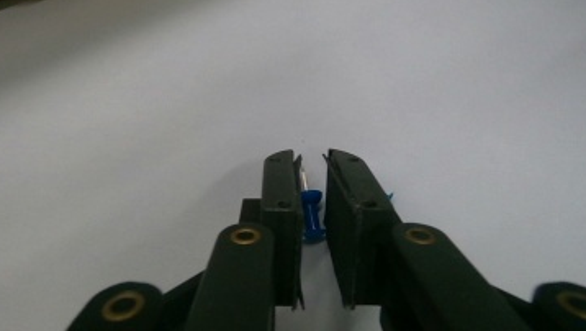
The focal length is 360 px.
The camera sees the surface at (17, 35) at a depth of 14.6 cm.
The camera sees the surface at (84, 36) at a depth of 14.7 cm.
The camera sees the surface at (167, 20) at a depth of 15.4 cm.
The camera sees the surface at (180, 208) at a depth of 10.9 cm.
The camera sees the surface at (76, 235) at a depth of 10.3 cm.
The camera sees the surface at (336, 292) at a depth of 9.9 cm.
